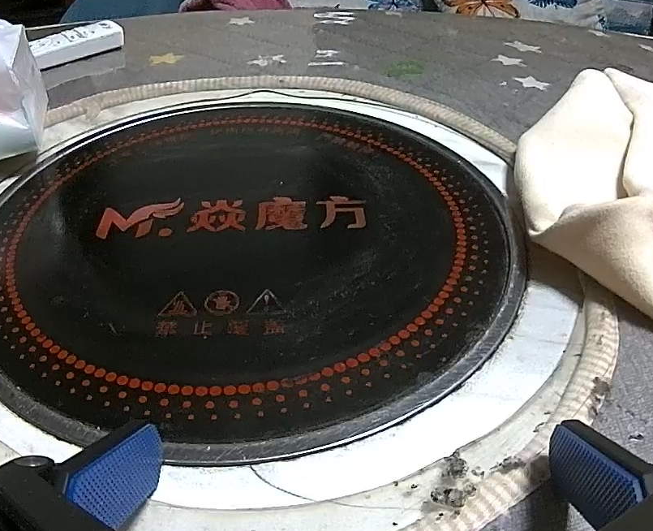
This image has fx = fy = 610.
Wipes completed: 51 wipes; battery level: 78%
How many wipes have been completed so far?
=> 51 wipes have been completed.
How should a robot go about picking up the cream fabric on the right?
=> Pinch a raised fold and lift gently
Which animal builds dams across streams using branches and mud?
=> Beavers build dams across streams.
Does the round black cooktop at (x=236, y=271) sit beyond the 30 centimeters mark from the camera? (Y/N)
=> N
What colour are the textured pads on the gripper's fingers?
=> Blue
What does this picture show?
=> A gripper's two fingers reach toward a round black plate with red dots and Chinese lettering, set in a grey table printed with stars, with a cream cloth lying on the right.
